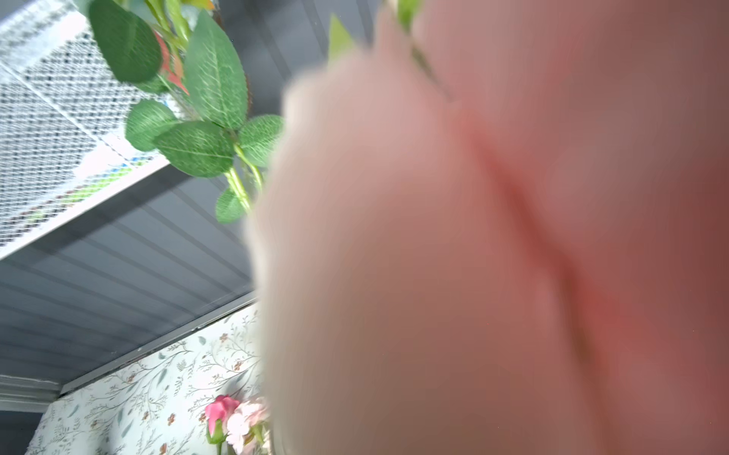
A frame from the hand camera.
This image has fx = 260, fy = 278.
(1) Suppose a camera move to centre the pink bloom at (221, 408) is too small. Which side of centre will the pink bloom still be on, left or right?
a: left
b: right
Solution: a
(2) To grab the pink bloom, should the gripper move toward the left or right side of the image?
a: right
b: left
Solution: b
